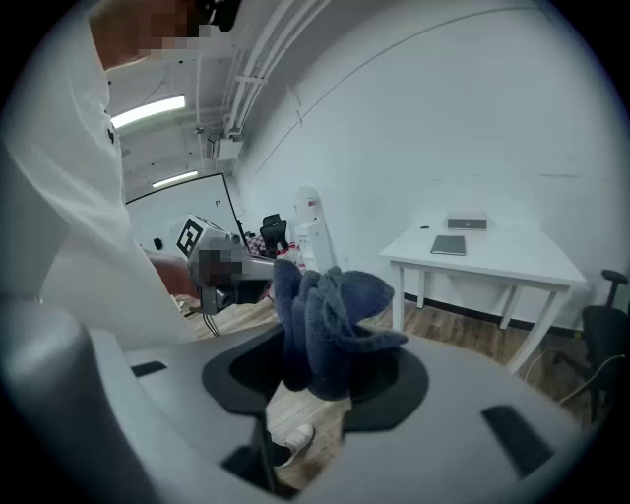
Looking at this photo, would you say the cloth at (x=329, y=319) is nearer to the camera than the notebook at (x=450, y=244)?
yes
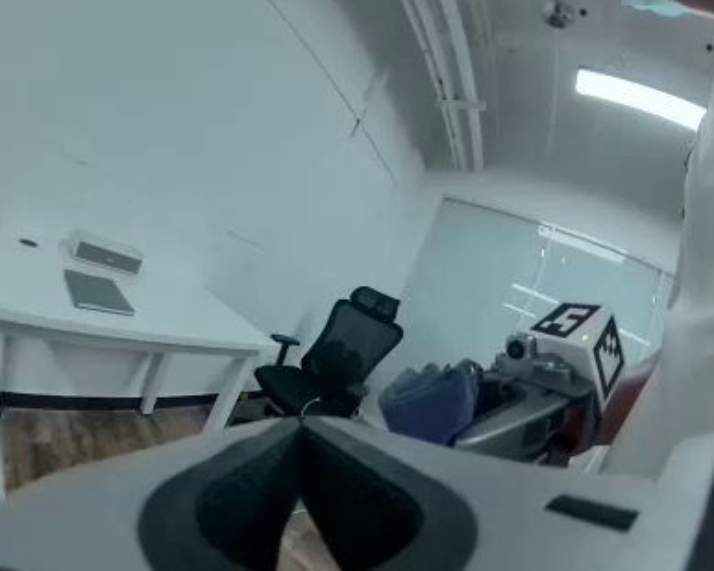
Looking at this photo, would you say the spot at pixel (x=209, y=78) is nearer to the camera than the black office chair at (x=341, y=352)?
yes
